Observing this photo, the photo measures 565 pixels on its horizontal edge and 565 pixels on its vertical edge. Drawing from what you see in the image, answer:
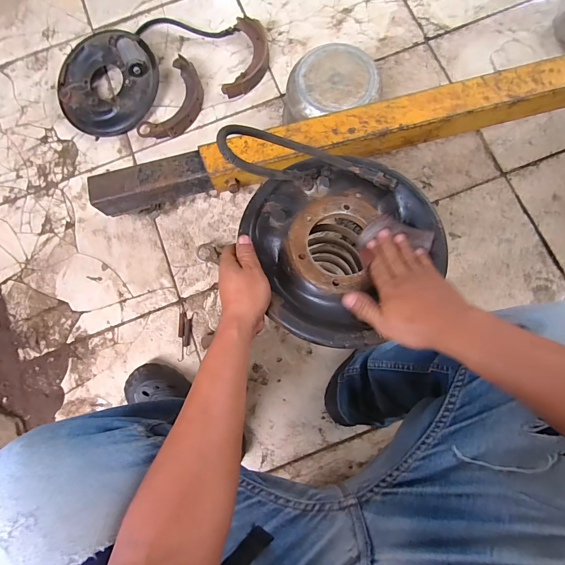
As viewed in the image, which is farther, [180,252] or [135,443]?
[180,252]

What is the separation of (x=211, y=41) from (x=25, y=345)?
88.6cm

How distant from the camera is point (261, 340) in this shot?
0.73 m

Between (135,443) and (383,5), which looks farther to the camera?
(383,5)

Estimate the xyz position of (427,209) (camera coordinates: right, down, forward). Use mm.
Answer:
(197, -100, 447)

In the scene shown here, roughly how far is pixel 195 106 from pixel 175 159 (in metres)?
0.25

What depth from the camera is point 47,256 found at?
0.79 m

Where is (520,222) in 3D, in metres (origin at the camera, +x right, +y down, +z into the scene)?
(0.534, -0.135, 0.737)

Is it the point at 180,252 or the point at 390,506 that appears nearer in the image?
the point at 390,506

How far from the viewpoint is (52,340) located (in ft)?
2.49

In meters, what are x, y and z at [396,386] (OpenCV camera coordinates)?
(0.170, 0.156, 0.491)

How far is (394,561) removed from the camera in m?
0.31

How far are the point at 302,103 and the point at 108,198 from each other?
436 millimetres

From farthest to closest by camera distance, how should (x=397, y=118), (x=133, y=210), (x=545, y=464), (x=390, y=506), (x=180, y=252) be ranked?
(x=180, y=252)
(x=133, y=210)
(x=397, y=118)
(x=390, y=506)
(x=545, y=464)

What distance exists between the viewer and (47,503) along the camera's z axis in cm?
25.2

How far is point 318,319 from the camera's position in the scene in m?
0.41

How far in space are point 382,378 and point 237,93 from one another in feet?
2.44

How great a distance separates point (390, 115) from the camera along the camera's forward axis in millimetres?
621

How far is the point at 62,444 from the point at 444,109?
2.455 feet

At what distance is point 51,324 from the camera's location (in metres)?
0.77

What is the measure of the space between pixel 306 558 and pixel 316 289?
0.917ft

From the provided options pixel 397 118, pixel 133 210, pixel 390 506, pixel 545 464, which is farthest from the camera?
pixel 133 210

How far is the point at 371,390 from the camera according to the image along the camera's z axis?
0.55 m
